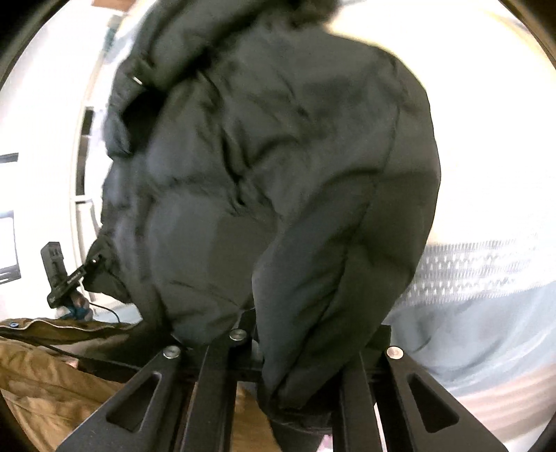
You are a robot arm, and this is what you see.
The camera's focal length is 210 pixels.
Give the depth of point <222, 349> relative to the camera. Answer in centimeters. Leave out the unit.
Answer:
7.2
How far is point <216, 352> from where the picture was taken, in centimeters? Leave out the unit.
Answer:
6.9
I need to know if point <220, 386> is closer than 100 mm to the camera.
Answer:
yes
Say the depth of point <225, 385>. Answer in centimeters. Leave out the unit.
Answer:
5.5
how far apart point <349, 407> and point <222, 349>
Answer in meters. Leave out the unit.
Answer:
0.050
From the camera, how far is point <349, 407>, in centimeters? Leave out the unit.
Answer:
4.4
